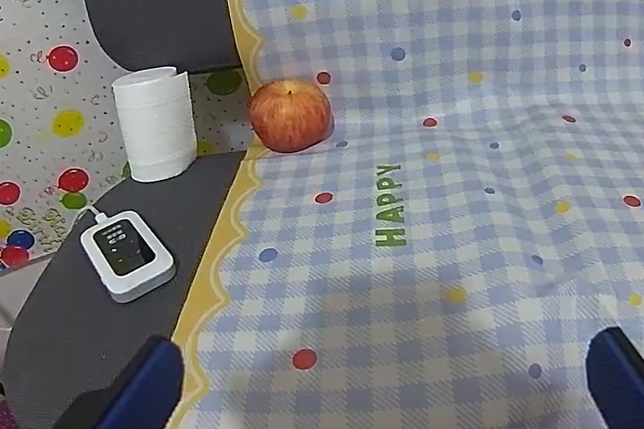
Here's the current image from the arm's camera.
Operator: Edge to edge, how wide is the red apple?
Robot: 8.1 cm.
